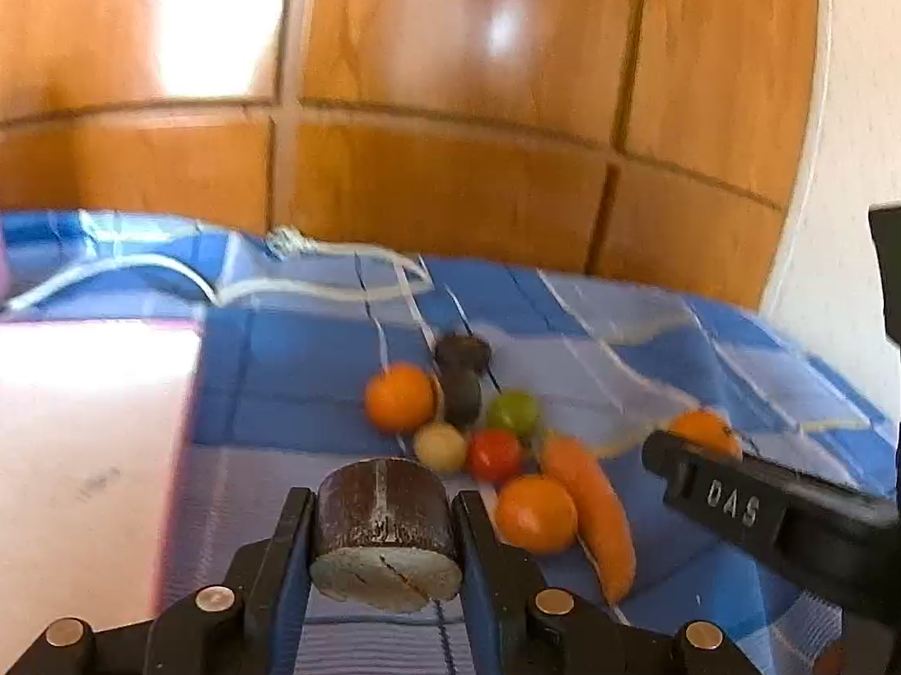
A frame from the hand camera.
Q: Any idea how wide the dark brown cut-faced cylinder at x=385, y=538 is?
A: ~3.0 centimeters.
